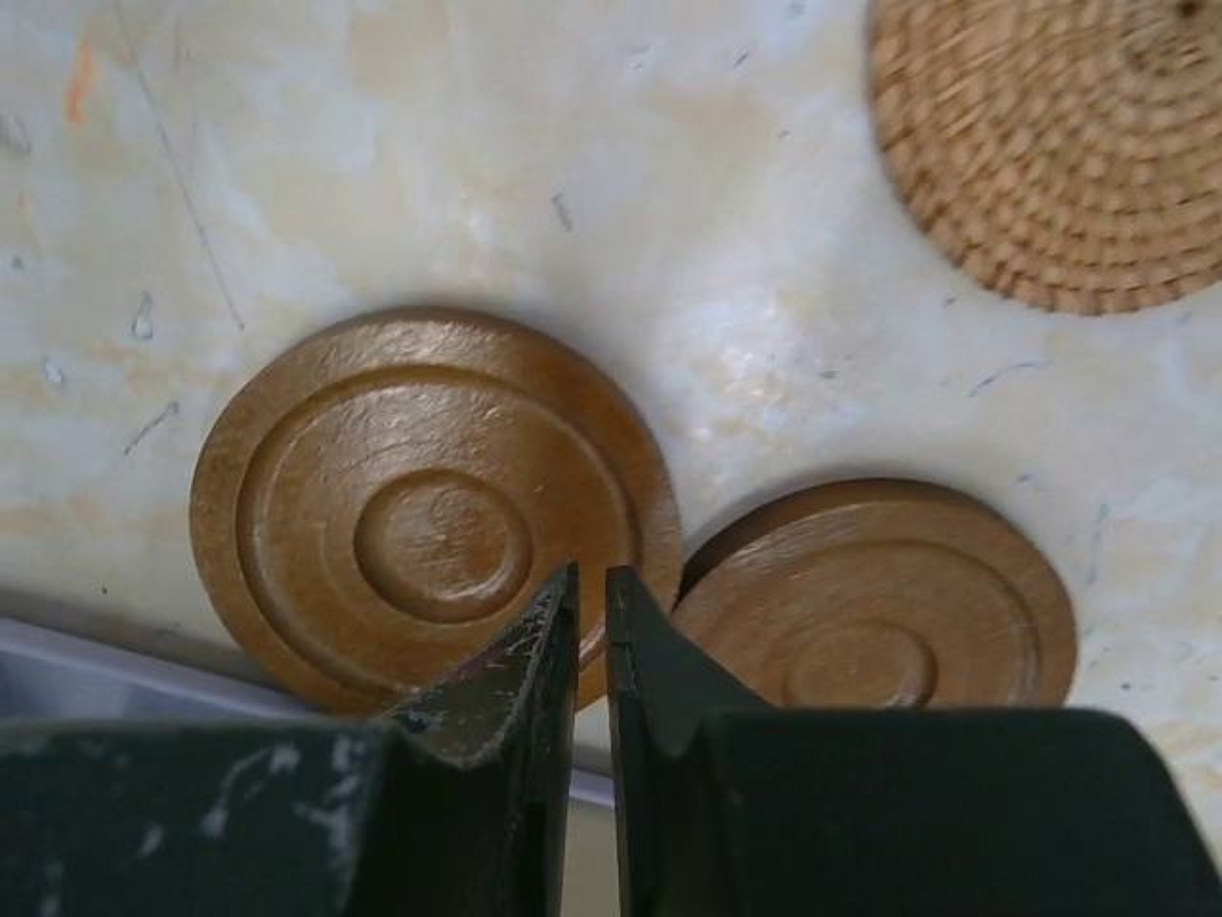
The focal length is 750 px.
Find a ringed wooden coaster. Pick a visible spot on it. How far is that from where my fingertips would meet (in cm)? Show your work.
Where the fingertips would meet: pixel (592, 566), depth ≈ 14.9 cm
Ringed wooden coaster: pixel (860, 593), depth ≈ 17.9 cm
Ahead = object depth - fingertip depth = 17.9 - 14.9 = 3.0 cm
Right of the fingertips ≈ 6.3 cm
Down from the fingertips ≈ 1.1 cm
Total distance = sqrt(ahead^2 + right^2 + down^2) = sqrt(3.0^2 + 6.3^2 + 1.1^2) = 7.1 cm
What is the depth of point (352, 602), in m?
0.177
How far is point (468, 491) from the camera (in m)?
0.167
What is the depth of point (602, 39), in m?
0.135
